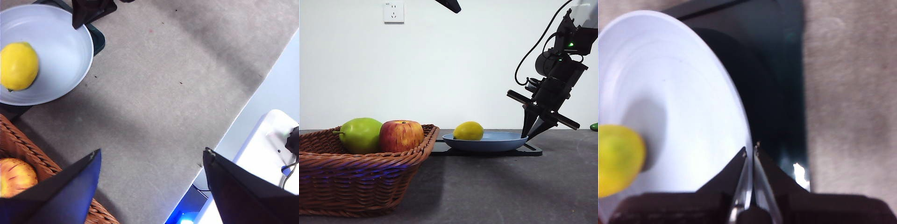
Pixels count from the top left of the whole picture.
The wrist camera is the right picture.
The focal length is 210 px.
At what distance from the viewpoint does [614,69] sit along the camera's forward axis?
186mm

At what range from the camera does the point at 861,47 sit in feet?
0.398

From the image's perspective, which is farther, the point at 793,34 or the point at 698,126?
the point at 698,126

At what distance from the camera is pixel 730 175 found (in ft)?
0.303

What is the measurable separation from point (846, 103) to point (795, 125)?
0.034 meters

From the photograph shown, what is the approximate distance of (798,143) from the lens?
141 millimetres

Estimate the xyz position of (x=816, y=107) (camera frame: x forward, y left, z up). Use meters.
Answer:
(0.137, -0.043, 0.002)

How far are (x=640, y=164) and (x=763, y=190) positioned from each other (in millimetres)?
127

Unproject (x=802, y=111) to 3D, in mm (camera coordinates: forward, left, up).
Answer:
(136, -33, 0)

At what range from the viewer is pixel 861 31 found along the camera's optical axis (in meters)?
0.120

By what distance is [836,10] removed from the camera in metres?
0.125

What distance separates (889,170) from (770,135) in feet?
0.241

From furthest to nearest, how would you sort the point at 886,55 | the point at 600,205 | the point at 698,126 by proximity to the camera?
the point at 600,205
the point at 698,126
the point at 886,55

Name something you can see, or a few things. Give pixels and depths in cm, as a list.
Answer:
- plate (682, 93): 17.0 cm
- lemon (616, 159): 15.6 cm

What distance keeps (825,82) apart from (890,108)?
0.125 feet

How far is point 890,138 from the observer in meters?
0.121

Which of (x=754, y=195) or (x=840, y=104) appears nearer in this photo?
(x=840, y=104)

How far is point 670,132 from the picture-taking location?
183 mm
